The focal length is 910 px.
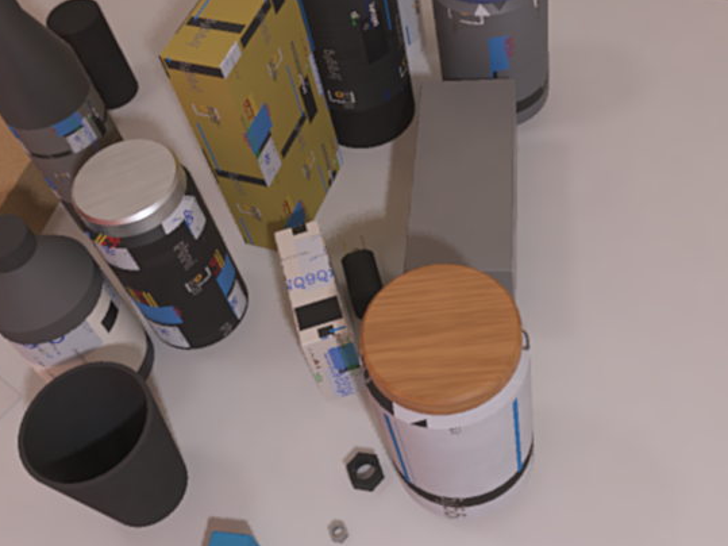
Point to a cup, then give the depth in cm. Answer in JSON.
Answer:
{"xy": [97, 438], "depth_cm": 54.4}

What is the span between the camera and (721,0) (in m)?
0.71

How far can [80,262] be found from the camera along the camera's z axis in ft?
1.73

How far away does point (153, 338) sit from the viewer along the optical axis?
24.39 inches

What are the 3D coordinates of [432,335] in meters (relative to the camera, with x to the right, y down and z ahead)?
(0.032, 0.029, 0.415)

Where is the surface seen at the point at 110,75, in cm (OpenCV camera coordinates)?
(-20.0, -15.7, 72.8)

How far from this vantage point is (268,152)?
56.6cm

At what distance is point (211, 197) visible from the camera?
0.68m

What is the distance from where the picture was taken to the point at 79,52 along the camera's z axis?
703 mm

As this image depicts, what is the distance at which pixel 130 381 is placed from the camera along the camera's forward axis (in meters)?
0.51

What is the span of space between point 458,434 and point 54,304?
0.24 m

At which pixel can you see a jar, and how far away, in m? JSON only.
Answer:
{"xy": [161, 242], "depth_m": 0.512}

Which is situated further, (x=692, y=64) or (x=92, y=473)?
(x=692, y=64)

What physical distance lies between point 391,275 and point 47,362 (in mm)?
221

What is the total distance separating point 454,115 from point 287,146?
11.1 centimetres

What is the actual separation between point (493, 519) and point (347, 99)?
30.4cm

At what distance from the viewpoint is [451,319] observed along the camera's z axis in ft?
1.37
